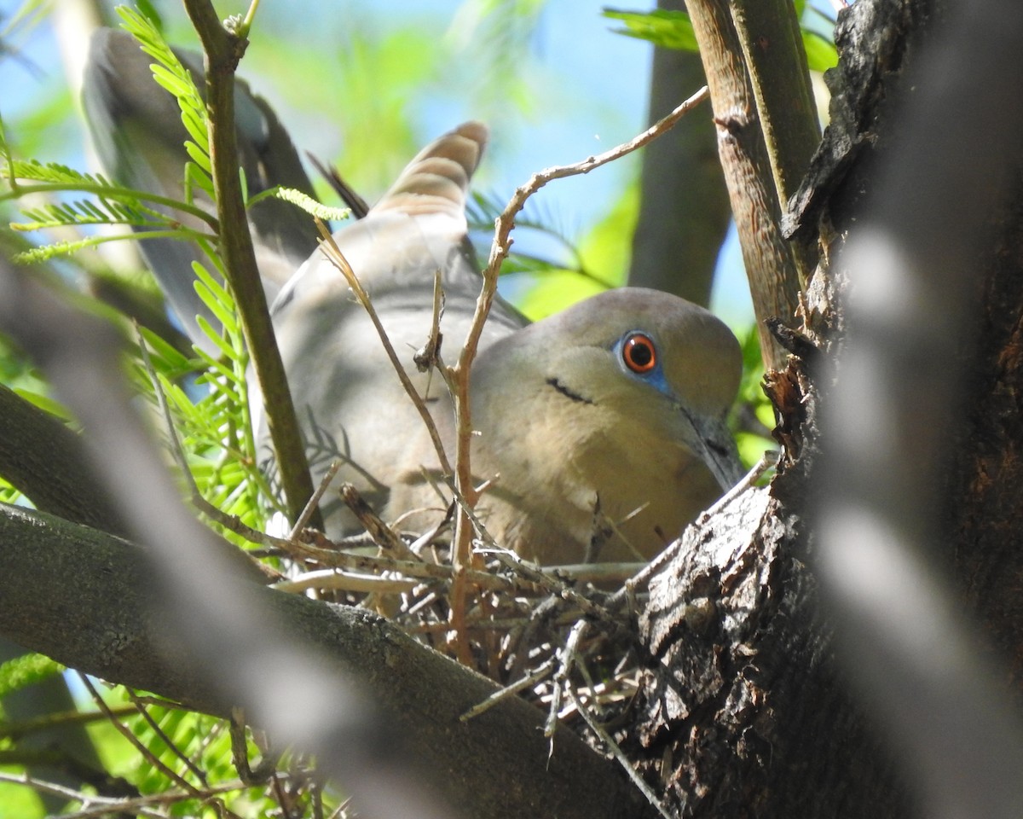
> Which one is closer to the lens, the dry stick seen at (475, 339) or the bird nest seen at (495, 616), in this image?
The dry stick
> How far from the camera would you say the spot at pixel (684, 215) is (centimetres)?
58.4 cm
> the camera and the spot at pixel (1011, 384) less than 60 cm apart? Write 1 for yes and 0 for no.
1
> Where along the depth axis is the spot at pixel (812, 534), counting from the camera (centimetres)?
33.7 cm
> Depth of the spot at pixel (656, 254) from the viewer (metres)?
0.592 m
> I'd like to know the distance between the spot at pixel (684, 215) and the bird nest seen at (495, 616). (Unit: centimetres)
19.5 cm
